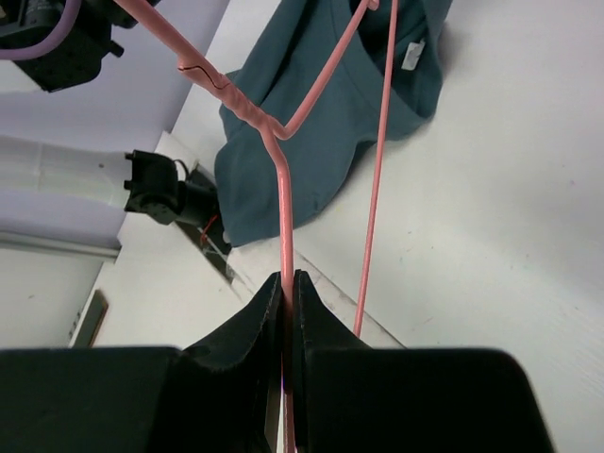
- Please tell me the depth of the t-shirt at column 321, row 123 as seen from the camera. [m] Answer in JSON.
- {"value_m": 0.446}
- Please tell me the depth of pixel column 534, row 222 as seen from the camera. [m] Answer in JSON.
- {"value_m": 0.302}
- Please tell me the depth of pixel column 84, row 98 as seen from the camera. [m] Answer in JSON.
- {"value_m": 0.689}
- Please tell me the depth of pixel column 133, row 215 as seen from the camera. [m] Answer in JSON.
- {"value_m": 0.824}
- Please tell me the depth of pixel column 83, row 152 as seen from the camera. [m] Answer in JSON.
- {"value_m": 0.465}
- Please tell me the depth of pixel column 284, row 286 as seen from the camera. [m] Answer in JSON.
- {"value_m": 0.125}
